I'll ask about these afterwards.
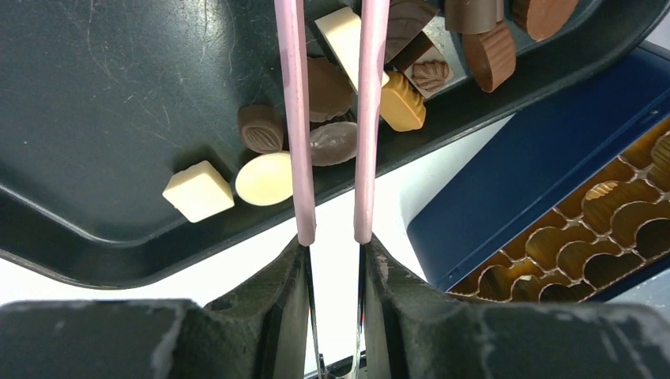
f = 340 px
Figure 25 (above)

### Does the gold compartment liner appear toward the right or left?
right

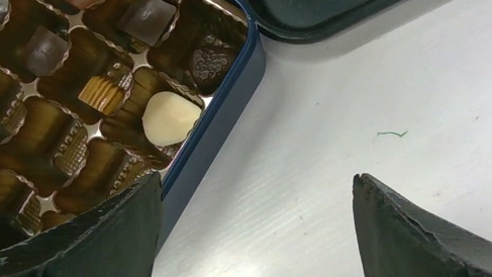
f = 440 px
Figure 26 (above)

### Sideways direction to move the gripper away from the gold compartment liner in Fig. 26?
right

